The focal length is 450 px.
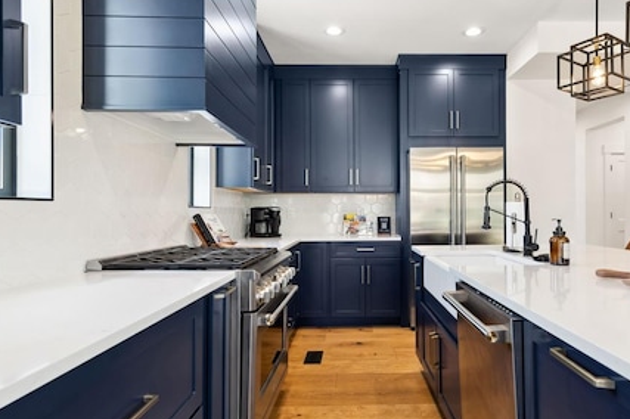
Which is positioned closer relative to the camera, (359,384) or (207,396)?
(207,396)

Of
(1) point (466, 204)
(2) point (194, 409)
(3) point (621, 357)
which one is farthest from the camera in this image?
(1) point (466, 204)

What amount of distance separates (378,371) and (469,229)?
1772 mm

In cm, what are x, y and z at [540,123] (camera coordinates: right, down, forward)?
(224, -86, 427)

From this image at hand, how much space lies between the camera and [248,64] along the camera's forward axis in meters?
2.81

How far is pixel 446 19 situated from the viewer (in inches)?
141

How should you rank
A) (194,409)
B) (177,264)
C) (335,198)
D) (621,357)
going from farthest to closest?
1. (335,198)
2. (177,264)
3. (194,409)
4. (621,357)

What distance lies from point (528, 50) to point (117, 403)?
397 cm

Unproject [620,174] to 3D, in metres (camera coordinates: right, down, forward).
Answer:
(4.56, -0.52, 6.29)

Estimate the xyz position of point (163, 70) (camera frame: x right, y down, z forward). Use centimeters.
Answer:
(-62, -58, 197)

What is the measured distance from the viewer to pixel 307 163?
4722 mm

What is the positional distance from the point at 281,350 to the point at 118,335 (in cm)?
175

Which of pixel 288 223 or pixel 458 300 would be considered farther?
pixel 288 223

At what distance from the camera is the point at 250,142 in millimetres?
2873

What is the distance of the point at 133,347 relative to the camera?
110cm

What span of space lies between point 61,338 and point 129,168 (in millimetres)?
1511

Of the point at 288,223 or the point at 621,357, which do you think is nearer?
the point at 621,357

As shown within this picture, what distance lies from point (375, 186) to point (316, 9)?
184cm

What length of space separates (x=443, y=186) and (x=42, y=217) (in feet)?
11.2

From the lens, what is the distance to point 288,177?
473cm

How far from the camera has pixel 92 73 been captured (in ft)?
6.50

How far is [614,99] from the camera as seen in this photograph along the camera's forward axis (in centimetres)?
583

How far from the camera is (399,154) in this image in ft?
14.8
